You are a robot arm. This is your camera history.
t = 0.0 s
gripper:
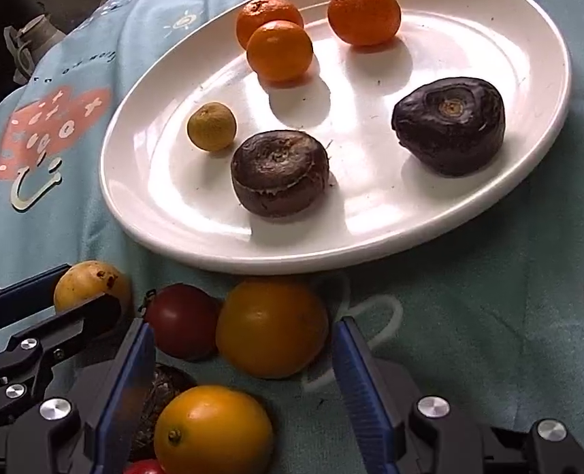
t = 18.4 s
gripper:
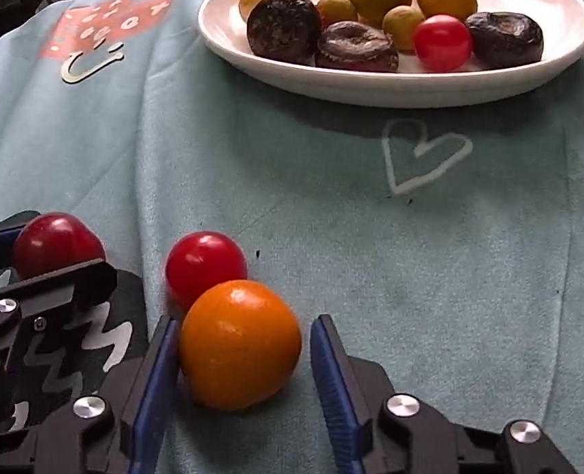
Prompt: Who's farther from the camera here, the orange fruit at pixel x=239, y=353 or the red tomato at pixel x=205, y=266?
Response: the red tomato

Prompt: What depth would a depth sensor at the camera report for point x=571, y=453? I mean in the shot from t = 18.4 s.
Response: 9.1 cm

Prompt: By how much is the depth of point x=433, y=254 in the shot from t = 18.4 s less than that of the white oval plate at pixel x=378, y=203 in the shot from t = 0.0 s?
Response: 2.7 cm

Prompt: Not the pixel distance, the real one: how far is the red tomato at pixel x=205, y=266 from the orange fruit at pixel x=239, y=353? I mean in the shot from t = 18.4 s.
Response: 3.7 cm

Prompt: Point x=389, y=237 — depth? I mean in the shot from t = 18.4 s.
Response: 15.3 cm

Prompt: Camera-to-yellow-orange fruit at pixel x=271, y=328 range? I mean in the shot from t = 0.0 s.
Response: 13.7 cm

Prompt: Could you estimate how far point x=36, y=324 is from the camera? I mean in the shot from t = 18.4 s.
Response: 11.8 cm

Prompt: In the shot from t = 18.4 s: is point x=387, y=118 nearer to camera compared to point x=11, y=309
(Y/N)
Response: N

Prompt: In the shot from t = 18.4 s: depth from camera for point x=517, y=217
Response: 14.5 cm

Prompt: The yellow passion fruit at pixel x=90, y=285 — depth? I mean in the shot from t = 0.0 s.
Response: 17.7 cm

